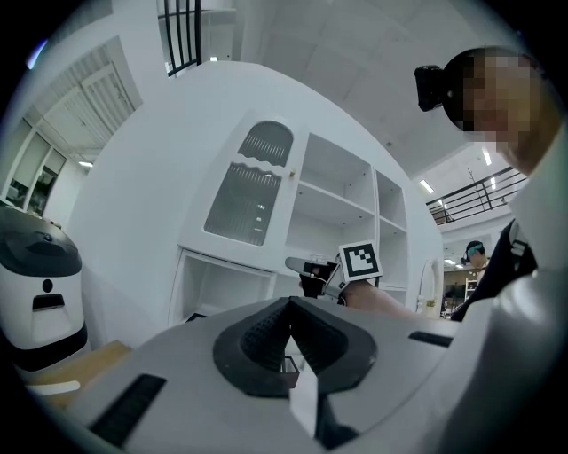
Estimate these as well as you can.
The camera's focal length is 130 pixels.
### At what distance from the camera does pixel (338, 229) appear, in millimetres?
743

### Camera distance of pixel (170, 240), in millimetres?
498

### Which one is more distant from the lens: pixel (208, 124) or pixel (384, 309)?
pixel (208, 124)

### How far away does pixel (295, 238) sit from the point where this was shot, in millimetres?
664

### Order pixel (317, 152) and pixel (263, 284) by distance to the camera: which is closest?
pixel (263, 284)

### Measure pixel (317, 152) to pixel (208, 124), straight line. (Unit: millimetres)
736

